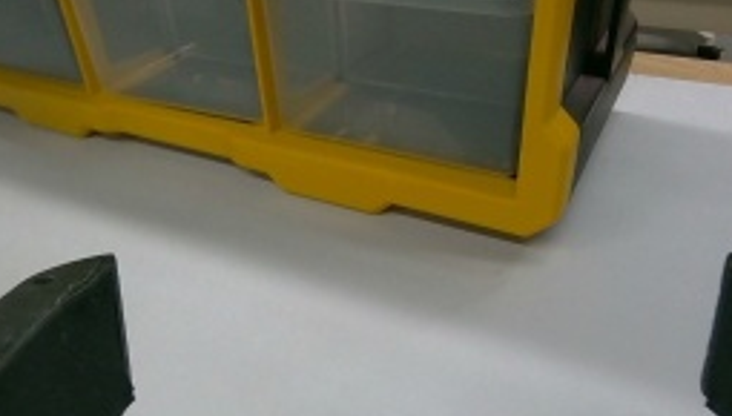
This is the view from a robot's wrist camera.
What is the distance between the camera and the spot at pixel (630,305)?
=> about 0.218 m
What is the distance between the camera and the spot at pixel (601,388)?
=> about 0.188 m
What is the distance between the camera and the spot at pixel (673,167)?
=> about 0.294 m
